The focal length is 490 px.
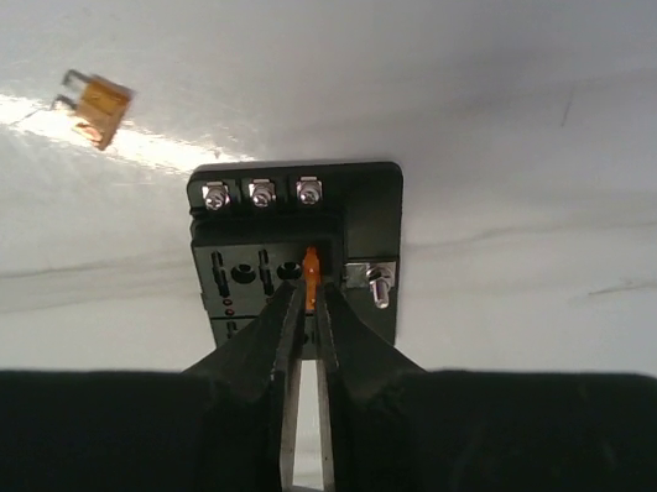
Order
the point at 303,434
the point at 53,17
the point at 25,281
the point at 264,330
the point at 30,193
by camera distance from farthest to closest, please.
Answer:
the point at 303,434, the point at 25,281, the point at 30,193, the point at 53,17, the point at 264,330

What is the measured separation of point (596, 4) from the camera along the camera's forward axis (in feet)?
0.429

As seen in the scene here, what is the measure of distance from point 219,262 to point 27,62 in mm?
81

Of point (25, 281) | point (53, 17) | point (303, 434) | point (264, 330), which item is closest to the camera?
point (264, 330)

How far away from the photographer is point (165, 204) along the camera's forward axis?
0.546 ft

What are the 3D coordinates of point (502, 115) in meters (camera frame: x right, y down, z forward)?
(0.054, -0.040, 0.149)

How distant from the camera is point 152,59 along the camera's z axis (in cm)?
13.7

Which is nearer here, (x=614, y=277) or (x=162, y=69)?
(x=162, y=69)

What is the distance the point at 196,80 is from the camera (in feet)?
0.464

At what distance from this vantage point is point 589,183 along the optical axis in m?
0.164

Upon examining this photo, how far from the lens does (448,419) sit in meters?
0.036

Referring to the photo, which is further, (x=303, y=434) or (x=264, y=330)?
(x=303, y=434)

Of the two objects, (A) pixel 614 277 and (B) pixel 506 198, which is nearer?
(B) pixel 506 198

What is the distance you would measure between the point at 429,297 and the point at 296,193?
0.237 feet

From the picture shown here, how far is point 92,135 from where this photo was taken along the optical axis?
0.150m

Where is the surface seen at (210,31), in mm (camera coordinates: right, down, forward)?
(-33, -60, 133)

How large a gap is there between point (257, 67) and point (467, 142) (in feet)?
0.226

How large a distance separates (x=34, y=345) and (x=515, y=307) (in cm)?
20.3

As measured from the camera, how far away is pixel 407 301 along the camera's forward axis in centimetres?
19.4

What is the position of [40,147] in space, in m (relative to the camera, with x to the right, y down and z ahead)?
(-0.093, -0.032, 0.153)

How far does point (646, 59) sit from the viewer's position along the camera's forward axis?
14.0 cm

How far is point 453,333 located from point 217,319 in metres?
0.098

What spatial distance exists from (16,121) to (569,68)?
16.9 cm
